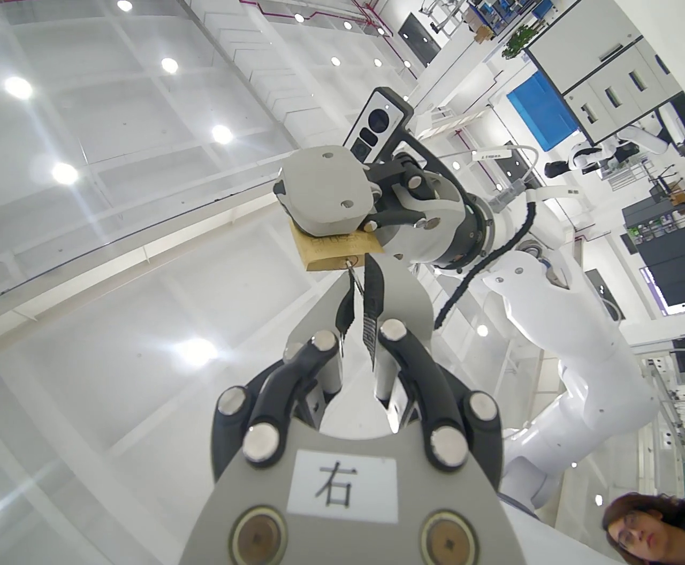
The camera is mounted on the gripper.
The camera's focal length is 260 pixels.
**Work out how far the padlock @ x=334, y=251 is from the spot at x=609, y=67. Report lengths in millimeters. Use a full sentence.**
The direct distance between the padlock @ x=334, y=251 and the spot at x=609, y=67 works out to 2039 millimeters.

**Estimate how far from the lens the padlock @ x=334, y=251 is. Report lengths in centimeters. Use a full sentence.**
The padlock @ x=334, y=251 has a depth from the camera of 13.2 centimeters.

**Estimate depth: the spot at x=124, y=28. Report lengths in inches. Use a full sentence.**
The spot at x=124, y=28 lies at roughly 144.9 inches from the camera.

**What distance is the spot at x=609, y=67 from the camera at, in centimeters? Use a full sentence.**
Seen from the camera, the spot at x=609, y=67 lies at a depth of 121.2 centimeters.

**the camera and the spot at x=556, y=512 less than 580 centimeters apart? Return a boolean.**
true

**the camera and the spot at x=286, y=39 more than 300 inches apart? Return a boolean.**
false

